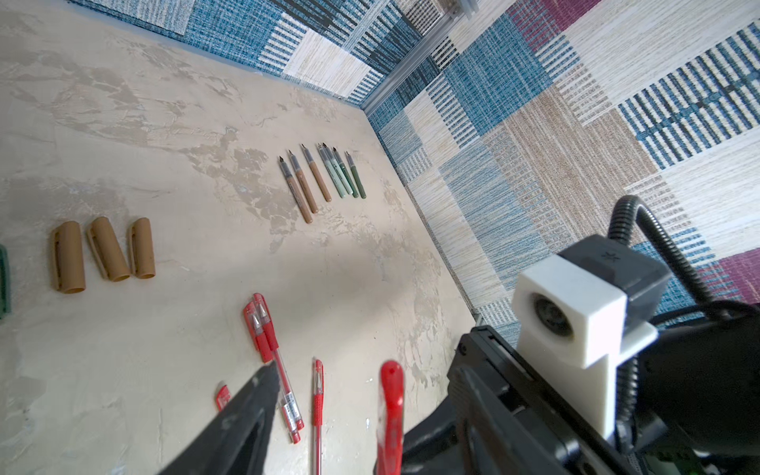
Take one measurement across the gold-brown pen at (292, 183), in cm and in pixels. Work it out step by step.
Actual size ≈ 12.5 cm
Edge pixels: (279, 156), (310, 222)
Size in the image = √((310 − 279)² + (222 − 156)²) = 73 px
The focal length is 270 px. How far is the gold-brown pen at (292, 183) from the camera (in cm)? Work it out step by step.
Distance = focal length × actual size ÷ size in the image = 270 × 12.5 ÷ 73 = 46.2 cm
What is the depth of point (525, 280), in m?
0.118
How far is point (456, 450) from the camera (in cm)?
12.4
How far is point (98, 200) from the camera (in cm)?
25.9
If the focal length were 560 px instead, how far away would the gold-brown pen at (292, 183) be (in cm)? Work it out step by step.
Distance = focal length × actual size ÷ size in the image = 560 × 12.5 ÷ 73 = 95.9 cm
